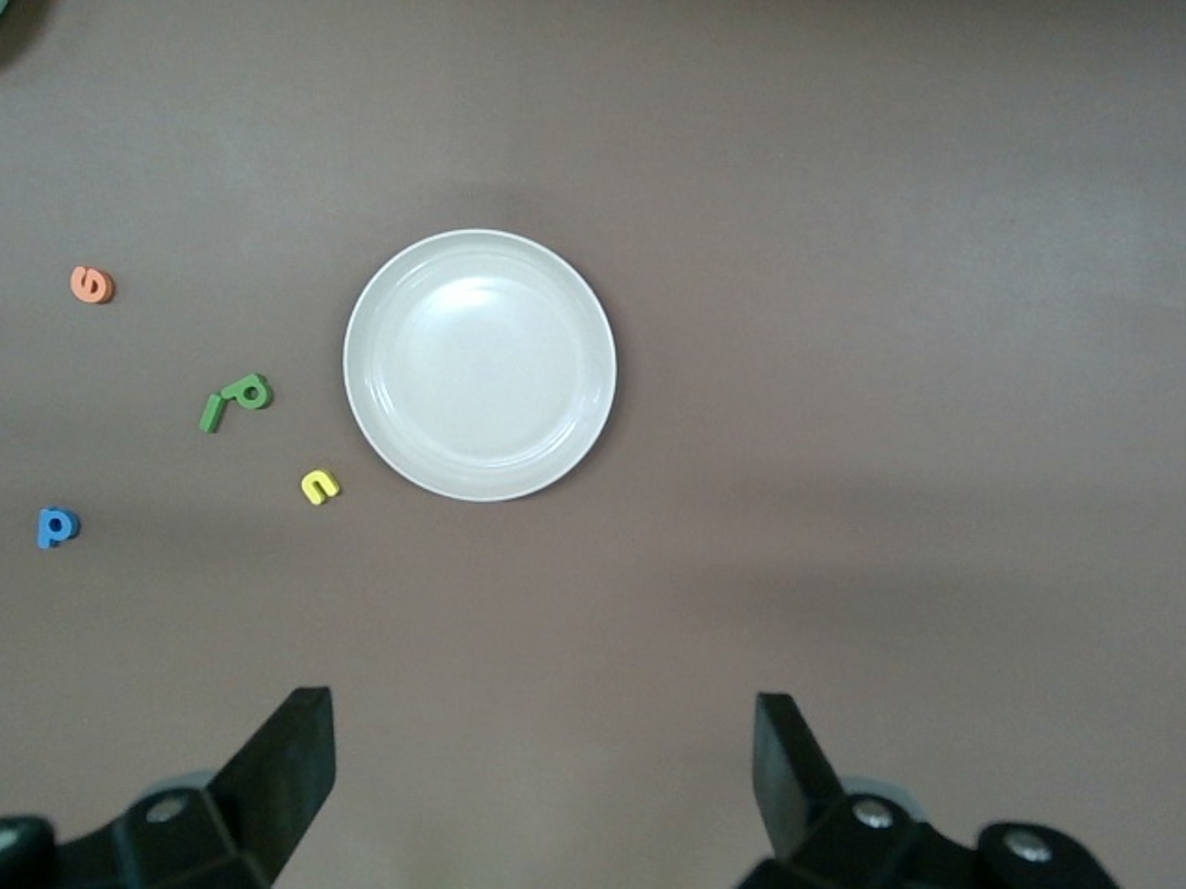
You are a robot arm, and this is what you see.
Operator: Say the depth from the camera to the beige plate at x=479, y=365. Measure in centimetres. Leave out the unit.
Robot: 54.2
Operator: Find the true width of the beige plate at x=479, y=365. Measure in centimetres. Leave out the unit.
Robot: 20.1
